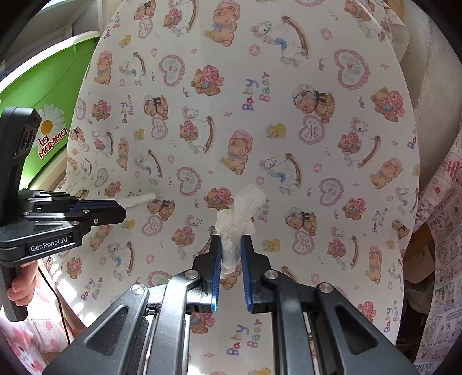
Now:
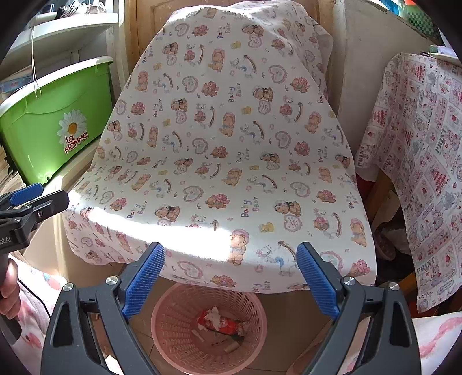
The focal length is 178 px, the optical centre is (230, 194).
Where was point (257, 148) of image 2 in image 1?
[284, 201]
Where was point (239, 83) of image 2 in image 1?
[267, 73]
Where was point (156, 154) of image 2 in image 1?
[128, 181]
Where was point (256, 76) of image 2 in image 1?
[307, 65]
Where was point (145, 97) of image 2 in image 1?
[109, 92]
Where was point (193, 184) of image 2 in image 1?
[165, 267]
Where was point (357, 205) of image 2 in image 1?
[395, 323]
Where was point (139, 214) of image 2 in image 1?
[93, 298]
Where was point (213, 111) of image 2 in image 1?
[211, 125]
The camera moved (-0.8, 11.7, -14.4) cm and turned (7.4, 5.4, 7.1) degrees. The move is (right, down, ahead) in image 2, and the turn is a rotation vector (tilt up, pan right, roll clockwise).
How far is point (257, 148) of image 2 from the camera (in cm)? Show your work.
Same point in image 1: (284, 201)
Lens distortion: small
Without the rotation = (284, 201) rotated by (-7.4, -5.4, -7.1) degrees = (268, 218)
Shift in y = 218 - 148 = 70 px
Pixels from centre = 218 - 194 = 24 px
Depth = (focal length × move down - pixels from centre × move ahead) / shift = (178 × 11.7 - 24 × (-14.4)) / 70 = (2082.6 - (-345.6)) / 70 = 2428.2 / 70 = 34.7 cm
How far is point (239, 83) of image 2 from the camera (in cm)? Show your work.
Same point in image 1: (267, 73)
Lens distortion: too large to triangulate
Depth by eye ≈ 28.3 cm
